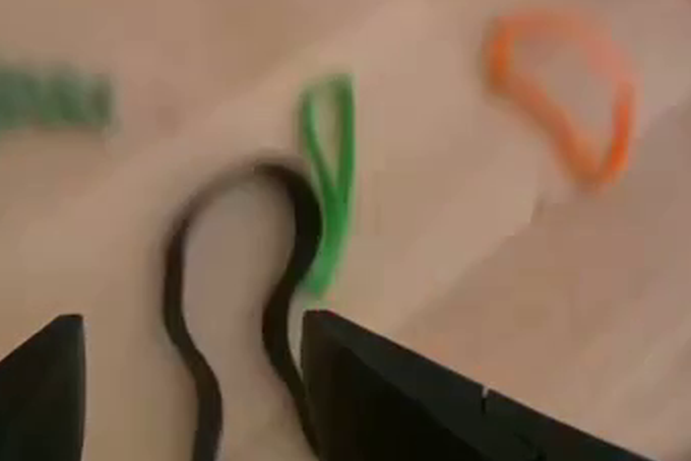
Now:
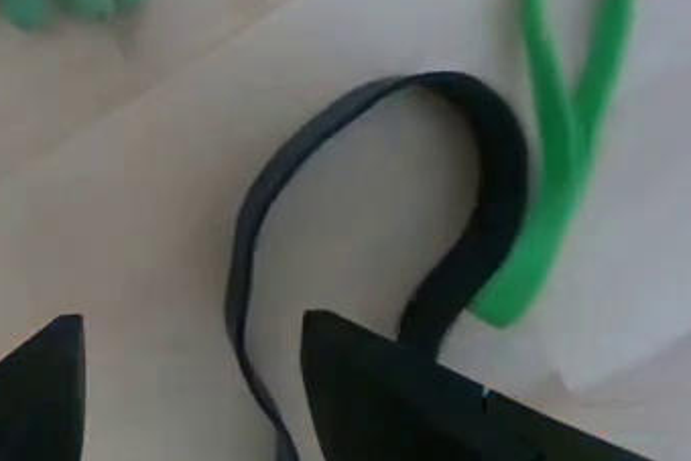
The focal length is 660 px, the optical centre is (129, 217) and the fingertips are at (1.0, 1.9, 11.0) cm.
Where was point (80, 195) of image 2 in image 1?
[69, 237]
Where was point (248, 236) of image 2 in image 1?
[176, 254]
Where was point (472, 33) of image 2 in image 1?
[284, 144]
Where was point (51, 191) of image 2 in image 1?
[51, 234]
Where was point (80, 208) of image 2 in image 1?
[69, 244]
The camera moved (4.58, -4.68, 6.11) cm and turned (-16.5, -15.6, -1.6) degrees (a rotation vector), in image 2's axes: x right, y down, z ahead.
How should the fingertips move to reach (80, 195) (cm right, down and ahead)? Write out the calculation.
In image 1: (69, 237)
Lens distortion: small
Corrected for the turn = (69, 237) rotated by (16.5, 15.6, 1.6) degrees = (255, 42)
Parallax in x = 255 - 80 = 175 px
Pixels from centre = 255 - 129 = 126 px
Depth = (focal length * move right - pixels from centre * move ahead) / parallax = (660 * 4.58 - 126 * 6.11) / 175 = (3022.8 - 769.86) / 175 = 2252.94 / 175 = 12.9 cm
Right of the camera = (x - centre x) * depth / focal length = (80 - 129) * 12.9 / 660 = -1.0 cm
Down from the camera = (y - centre y) * depth / focal length = (195 - 217) * 12.9 / 660 = -0.4 cm
From the fingertips = (right, down, depth) - fingertips = (-1.0, -0.4, 12.9) - (1.0, 1.9, 11.0) = (-2.0, -2.3, 1.9) cm
If I closed now, would that point be between the fingertips? no
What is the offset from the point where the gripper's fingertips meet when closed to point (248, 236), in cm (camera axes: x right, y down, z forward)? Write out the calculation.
In image 1: (176, 254)
Lens distortion: small
Corrected for the turn = (176, 254) rotated by (16.5, 15.6, 1.6) degrees = (372, 60)
Parallax in y = 60 - 236 = -176 px
Pixels from centre = 60 - 217 = -157 px
Depth = (focal length * move down - pixels from centre * move ahead) / parallax = (660 * (-4.68) - (-157) * 6.11) / (-176) = (-3088.8 - (-959.27)) / (-176) = -2129.53 / (-176) = 12.1 cm
Right of the camera = (x - centre x) * depth / focal length = (248 - 129) * 12.1 / 660 = 2.2 cm
Down from the camera = (y - centre y) * depth / focal length = (236 - 217) * 12.1 / 660 = 0.3 cm
From the fingertips = (right, down, depth) - fingertips = (2.2, 0.3, 12.1) - (1.0, 1.9, 11.0) = (1.2, -1.6, 1.1) cm
If I closed now, would that point be between the fingertips? no
